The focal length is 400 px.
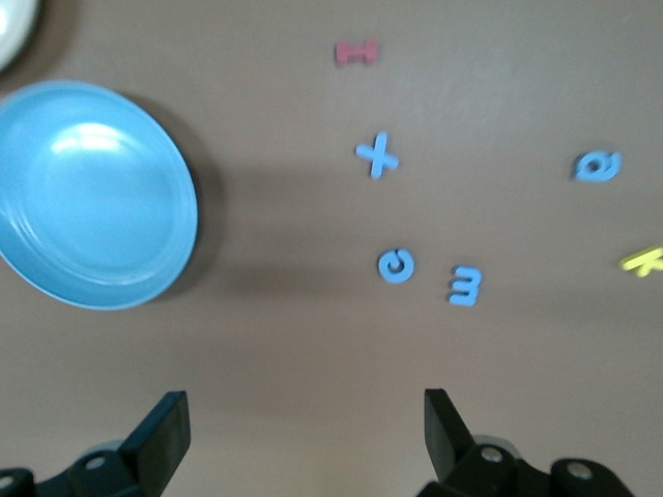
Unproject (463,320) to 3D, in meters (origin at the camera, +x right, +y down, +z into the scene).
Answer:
(0.125, 0.068, 0.385)

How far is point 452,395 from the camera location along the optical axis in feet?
1.340

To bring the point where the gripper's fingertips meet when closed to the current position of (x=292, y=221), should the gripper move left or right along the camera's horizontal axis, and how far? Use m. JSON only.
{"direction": "left", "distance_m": 0.027}

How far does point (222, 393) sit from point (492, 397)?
28.0 centimetres

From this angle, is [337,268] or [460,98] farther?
[337,268]

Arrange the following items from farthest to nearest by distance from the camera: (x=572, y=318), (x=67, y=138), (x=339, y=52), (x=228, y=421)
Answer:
(x=228, y=421)
(x=572, y=318)
(x=67, y=138)
(x=339, y=52)

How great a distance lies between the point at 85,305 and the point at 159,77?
0.217m

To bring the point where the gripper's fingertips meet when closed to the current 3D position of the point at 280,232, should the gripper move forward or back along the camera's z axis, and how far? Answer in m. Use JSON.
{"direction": "forward", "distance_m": 0.206}

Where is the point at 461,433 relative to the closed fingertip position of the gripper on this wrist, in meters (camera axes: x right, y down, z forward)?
(0.048, -0.006, -0.048)

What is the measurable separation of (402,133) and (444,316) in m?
0.176

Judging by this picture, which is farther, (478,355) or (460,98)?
(478,355)

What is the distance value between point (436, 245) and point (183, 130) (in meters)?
0.247

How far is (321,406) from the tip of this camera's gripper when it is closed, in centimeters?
27.6

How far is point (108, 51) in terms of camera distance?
1.093ft

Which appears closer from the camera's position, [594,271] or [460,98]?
[460,98]

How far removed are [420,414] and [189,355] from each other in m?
0.247

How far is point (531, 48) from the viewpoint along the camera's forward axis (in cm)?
31.8

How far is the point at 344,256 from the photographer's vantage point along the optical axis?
37.3cm

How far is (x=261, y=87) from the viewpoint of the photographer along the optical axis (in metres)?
0.336

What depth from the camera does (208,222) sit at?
37.0 centimetres

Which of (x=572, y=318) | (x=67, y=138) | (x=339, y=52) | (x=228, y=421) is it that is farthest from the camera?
(x=228, y=421)

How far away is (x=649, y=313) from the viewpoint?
374mm

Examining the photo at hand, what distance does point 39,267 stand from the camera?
14.66 inches

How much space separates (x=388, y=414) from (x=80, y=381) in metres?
0.331

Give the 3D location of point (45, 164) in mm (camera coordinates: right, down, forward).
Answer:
(-258, -77, 355)

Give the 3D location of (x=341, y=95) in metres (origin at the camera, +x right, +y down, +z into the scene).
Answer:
(0.006, -0.129, 0.335)

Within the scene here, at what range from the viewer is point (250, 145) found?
34.9cm
